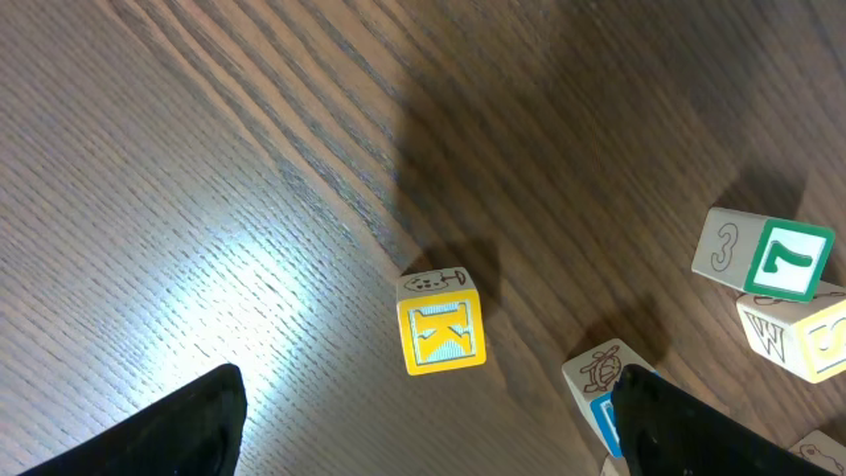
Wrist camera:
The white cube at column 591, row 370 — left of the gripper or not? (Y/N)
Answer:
N.
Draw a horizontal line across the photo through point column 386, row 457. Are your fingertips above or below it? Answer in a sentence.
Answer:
The fingertips appear above point column 386, row 457 in the photo.
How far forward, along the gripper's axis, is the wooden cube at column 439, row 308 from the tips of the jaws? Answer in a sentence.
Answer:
Projected onto the approach axis, the distance from the fingertips to the wooden cube at column 439, row 308 comes to 5.7 centimeters.
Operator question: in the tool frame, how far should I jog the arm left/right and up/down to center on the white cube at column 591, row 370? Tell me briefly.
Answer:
Shift 7.1 centimeters right and 5.9 centimeters down.
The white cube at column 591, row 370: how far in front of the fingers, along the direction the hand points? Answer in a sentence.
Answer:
The approach-axis offset between the TCP and the white cube at column 591, row 370 is 6.9 centimeters.
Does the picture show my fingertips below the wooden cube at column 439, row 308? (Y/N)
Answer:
Y.
